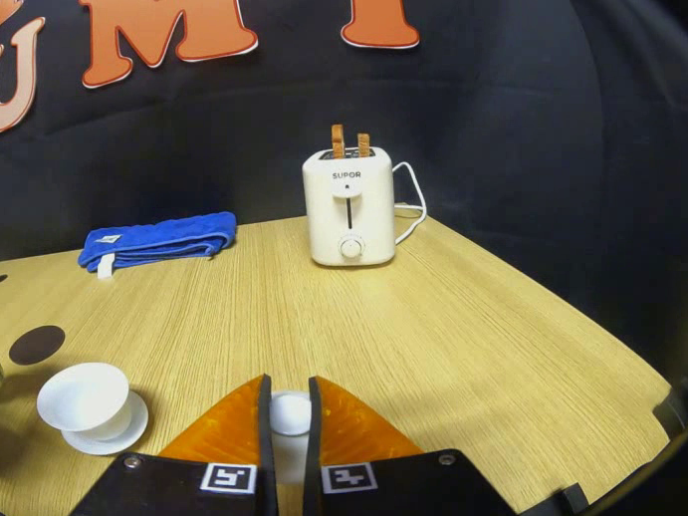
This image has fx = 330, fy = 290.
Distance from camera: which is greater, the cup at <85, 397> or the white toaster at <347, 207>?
The white toaster.

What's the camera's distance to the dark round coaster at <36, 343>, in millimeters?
250 millimeters.

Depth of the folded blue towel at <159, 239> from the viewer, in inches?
20.5 inches.

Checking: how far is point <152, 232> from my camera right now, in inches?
21.8 inches.

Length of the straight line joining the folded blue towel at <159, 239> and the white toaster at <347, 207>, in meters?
0.369 meters.

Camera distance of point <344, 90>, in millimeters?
529 millimeters.

